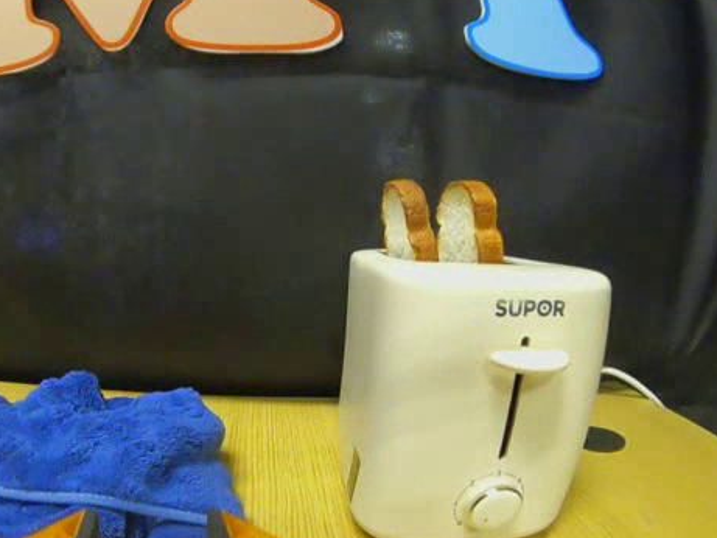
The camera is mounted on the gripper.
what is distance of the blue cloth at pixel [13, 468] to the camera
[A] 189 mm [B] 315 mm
[A] 189 mm
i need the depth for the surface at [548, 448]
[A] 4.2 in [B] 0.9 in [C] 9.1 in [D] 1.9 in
[C] 9.1 in
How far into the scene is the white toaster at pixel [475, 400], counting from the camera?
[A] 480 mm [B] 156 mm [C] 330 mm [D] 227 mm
[D] 227 mm
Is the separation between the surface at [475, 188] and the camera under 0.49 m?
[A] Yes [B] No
[A] Yes
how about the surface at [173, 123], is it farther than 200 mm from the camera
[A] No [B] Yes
[B] Yes
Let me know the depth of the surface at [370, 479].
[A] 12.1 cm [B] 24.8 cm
[B] 24.8 cm
